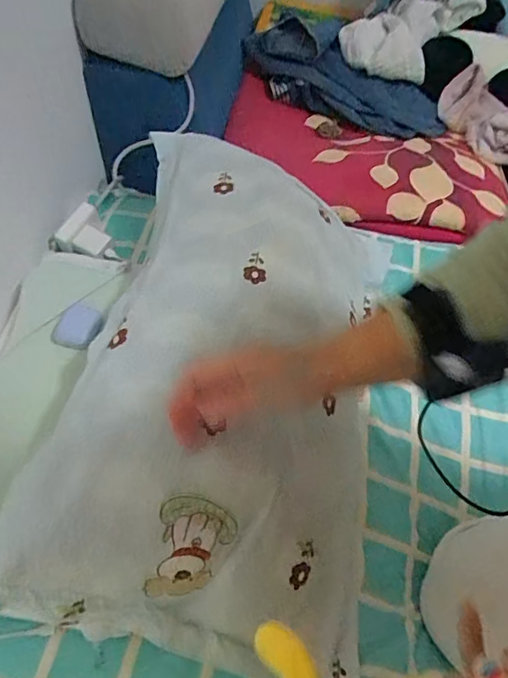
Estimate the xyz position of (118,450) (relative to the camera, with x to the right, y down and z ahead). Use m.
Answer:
(-0.116, 0.096, 0.424)

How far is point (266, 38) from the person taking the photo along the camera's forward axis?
1090mm

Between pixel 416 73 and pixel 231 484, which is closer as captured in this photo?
pixel 231 484

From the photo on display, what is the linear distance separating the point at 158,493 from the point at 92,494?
54mm

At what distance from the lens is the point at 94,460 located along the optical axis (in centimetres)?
41.7

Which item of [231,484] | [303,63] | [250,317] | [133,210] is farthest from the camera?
[303,63]

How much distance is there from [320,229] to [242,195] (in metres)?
0.118

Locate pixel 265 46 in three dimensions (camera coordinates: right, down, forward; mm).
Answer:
(24, -638, 1081)

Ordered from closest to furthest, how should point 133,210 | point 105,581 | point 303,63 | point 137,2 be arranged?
point 105,581
point 137,2
point 133,210
point 303,63

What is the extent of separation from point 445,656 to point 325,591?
167mm

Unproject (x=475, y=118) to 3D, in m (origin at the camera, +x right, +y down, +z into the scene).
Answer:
(0.458, -0.456, 1.024)

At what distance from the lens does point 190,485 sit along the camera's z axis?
43.9 centimetres

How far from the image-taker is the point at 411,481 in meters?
0.677

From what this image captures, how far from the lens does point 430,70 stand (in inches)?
41.68

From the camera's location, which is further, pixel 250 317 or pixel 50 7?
pixel 50 7

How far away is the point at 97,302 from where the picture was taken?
2.220ft

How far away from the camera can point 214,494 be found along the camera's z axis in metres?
0.447

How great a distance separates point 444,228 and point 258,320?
0.532 m

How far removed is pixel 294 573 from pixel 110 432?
228 millimetres

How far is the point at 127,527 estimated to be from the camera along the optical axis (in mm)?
414

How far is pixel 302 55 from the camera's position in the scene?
1.064 meters

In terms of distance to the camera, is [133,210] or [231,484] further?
[133,210]

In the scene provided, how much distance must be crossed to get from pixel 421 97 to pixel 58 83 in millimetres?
725
